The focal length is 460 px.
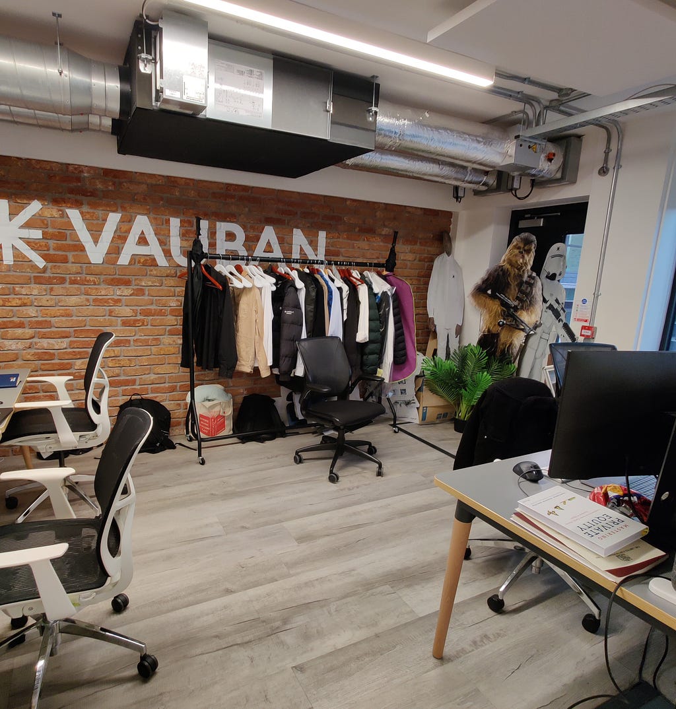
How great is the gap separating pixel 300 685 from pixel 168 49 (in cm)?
293

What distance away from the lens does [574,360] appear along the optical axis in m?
1.25

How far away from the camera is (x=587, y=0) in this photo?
5.98 feet

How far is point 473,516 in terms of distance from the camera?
164cm

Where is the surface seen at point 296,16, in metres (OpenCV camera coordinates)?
(-0.18, -1.51, 2.04)

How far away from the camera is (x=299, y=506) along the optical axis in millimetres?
2969

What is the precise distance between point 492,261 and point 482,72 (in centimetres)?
232

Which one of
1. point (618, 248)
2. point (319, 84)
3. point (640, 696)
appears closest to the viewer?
point (640, 696)

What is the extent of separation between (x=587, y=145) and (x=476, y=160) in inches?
37.8

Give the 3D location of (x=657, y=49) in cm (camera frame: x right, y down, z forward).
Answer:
(151, -145, 216)

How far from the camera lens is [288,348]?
149 inches

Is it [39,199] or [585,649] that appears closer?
[585,649]

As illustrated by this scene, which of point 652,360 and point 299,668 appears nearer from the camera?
point 652,360

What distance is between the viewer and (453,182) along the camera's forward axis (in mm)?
4109

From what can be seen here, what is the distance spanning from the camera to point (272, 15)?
2.01 m

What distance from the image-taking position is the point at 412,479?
3449 mm

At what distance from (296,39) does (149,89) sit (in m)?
0.84

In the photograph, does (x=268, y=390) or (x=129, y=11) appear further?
(x=268, y=390)

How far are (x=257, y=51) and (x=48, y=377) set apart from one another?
7.74 feet

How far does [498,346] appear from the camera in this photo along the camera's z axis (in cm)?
452

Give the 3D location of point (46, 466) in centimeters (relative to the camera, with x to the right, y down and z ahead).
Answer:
(-208, 80, 326)

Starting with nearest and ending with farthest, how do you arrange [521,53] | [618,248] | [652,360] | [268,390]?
[652,360] < [521,53] < [618,248] < [268,390]

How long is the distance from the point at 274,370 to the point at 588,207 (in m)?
2.91
